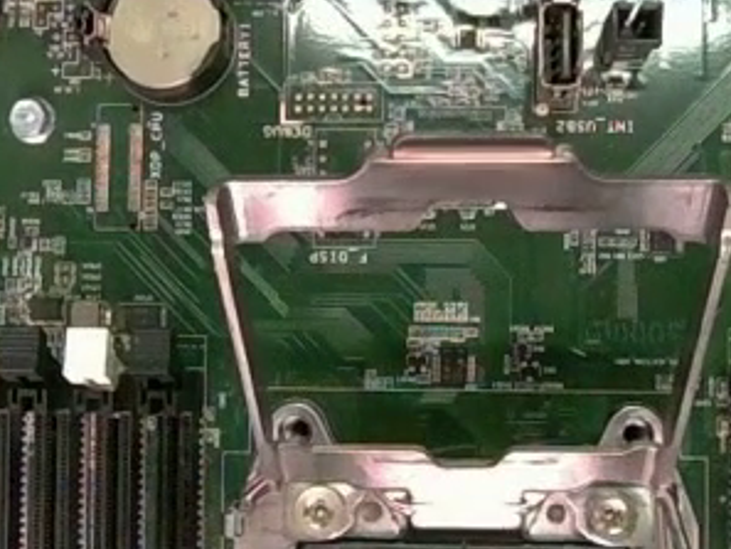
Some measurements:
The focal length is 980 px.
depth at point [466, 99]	6 inches
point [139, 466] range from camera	6 inches
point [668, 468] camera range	6 inches
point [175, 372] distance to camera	6 inches
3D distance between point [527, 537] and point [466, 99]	3 inches
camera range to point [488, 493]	6 inches
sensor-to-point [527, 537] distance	6 inches
